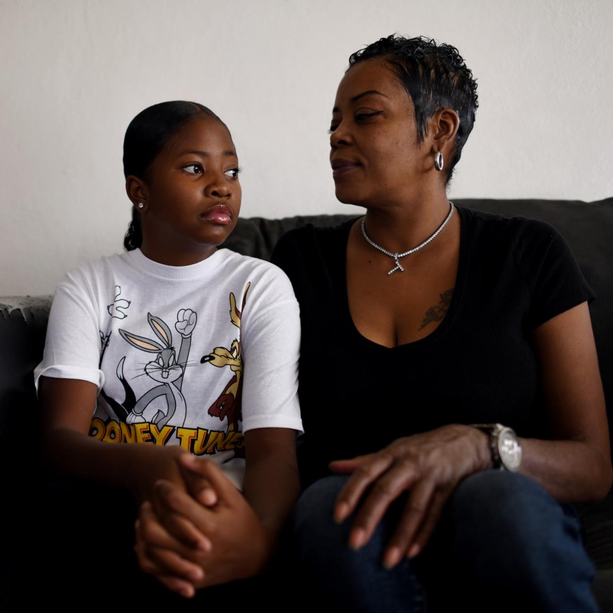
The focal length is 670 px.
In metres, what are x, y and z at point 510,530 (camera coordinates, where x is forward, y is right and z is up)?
(0.71, 0.22, -0.24)

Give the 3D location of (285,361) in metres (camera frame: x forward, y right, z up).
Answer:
(1.08, -0.03, -0.09)

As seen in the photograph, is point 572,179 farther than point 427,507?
Yes

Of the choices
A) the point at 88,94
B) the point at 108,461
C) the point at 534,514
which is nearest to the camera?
the point at 534,514

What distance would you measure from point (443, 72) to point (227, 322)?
1.97ft

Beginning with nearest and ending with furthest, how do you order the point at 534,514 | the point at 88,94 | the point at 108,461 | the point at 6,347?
the point at 534,514 → the point at 108,461 → the point at 6,347 → the point at 88,94

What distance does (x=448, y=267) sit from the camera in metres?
1.18

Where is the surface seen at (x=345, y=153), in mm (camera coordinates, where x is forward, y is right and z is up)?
(1171, 68, 268)

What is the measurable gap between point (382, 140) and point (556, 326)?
43cm

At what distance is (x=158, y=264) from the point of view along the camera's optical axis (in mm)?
1171

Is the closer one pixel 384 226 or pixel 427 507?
pixel 427 507

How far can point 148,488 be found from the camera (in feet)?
2.82

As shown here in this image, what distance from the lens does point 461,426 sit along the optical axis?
886mm

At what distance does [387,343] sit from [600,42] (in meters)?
1.19

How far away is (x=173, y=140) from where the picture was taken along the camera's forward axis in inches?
45.1

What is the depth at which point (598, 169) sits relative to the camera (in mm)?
1786

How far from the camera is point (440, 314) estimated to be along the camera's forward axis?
3.67 feet

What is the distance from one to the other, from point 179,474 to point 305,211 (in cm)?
109

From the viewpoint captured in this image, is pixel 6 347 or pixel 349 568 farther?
pixel 6 347

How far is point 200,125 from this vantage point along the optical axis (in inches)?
45.4

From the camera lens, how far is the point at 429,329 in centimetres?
111

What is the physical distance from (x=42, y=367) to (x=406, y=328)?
1.97 feet

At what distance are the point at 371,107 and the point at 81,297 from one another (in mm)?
595
